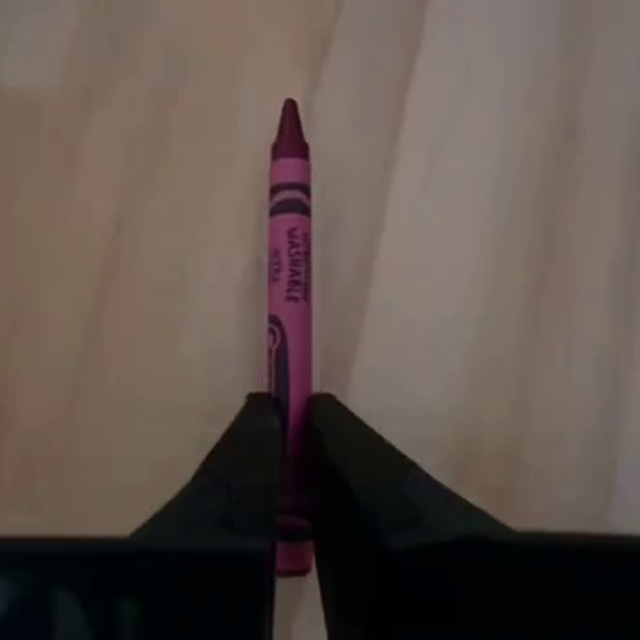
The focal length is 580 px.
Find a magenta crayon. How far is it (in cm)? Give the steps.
Pixel: (288, 258)
Edge pixels: (290, 100), (290, 575)
Span in pixels = 575 - 100 = 475 px
Actual span: about 9.2 cm
Depth = focal length * actual span / span in pixels = 580 * 9.2 / 475 = 11.2 cm
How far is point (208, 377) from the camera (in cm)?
12.3
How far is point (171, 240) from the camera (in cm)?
12.7
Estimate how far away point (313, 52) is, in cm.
13.4
